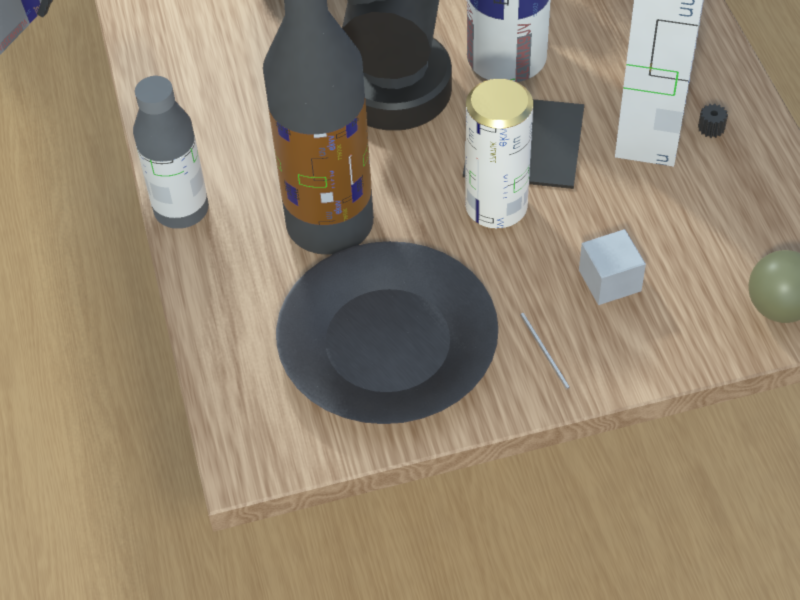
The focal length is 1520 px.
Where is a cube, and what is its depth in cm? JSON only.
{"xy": [611, 267], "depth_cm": 121.7}
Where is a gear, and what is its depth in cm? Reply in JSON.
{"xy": [712, 120], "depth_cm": 133.2}
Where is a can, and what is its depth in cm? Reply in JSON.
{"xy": [498, 152], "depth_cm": 121.0}
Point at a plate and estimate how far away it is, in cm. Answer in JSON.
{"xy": [387, 332], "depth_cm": 122.9}
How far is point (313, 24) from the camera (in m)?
1.101
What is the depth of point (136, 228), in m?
2.284
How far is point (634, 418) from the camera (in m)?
1.200
